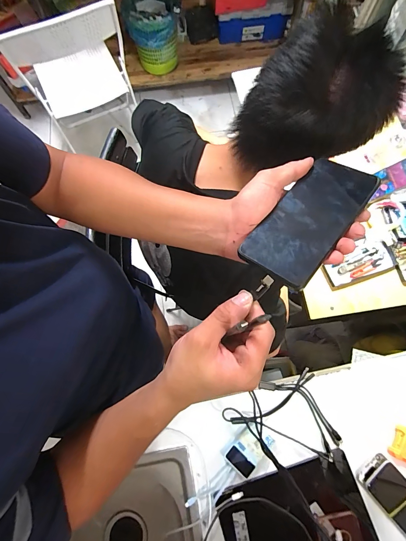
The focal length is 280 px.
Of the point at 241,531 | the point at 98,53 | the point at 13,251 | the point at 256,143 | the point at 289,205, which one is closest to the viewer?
the point at 13,251

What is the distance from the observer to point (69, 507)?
0.310 meters

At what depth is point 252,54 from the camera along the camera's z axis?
1704 millimetres

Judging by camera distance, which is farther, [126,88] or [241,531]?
[126,88]

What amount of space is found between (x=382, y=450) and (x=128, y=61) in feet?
6.745

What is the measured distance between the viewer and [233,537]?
535mm

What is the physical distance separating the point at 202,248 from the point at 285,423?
1.579 feet

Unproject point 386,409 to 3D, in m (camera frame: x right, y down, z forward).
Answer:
(0.390, 0.295, 0.595)

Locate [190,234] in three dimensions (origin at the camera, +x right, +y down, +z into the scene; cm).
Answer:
(-1.5, -4.1, 31.7)

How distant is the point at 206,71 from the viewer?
165.3 centimetres

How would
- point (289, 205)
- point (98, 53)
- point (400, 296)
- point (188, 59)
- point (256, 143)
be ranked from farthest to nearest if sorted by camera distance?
point (188, 59) > point (98, 53) > point (400, 296) > point (256, 143) > point (289, 205)

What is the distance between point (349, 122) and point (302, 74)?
89 mm

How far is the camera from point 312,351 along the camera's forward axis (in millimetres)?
1176

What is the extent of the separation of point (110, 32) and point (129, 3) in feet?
1.923

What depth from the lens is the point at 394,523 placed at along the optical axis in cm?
52.6

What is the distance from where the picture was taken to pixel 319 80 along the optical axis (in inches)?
13.85

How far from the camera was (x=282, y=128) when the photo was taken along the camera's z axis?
1.303 feet

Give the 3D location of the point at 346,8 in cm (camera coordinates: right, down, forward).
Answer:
(17.6, -32.2, 34.5)

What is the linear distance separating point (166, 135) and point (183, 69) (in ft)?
4.901

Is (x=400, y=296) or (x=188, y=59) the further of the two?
(x=188, y=59)

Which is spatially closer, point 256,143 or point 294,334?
point 256,143

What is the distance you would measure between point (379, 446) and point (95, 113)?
1.967 metres

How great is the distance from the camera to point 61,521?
295mm
